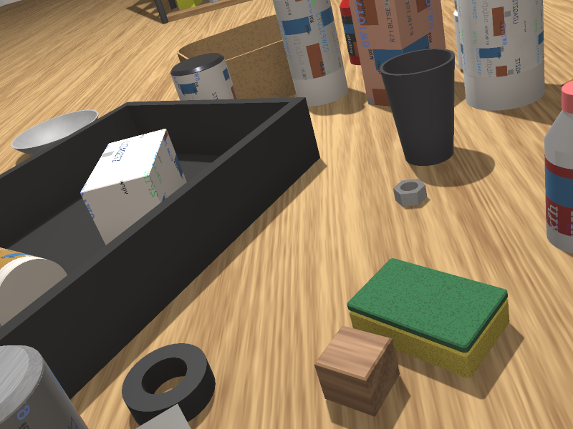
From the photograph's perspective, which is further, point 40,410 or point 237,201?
point 237,201

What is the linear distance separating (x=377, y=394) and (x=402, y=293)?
0.074m

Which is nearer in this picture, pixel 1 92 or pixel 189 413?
pixel 189 413

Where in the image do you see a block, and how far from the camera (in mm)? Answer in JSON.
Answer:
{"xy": [358, 370], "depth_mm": 321}

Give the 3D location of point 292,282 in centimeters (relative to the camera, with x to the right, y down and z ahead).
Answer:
(0.5, 5.6, 46.2)

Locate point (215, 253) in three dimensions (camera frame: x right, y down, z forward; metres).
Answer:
(-0.066, 0.036, 0.523)

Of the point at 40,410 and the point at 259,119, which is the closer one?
the point at 40,410

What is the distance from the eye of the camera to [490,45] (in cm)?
60.7

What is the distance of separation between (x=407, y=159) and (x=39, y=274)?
0.368 meters

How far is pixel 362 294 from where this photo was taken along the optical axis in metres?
0.384

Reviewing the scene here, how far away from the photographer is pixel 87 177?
73.3 centimetres

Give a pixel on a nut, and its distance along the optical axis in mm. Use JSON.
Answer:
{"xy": [410, 192], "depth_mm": 510}

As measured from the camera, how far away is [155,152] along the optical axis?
583 mm

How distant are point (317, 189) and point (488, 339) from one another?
0.925 ft

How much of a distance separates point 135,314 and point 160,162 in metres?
0.192

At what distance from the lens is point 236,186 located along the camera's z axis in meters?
0.536

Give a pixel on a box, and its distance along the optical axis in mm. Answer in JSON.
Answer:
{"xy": [131, 181], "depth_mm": 539}

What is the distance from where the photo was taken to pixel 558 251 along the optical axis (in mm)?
414

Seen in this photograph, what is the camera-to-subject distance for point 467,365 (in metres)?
0.330

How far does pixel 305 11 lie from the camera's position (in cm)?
73.7
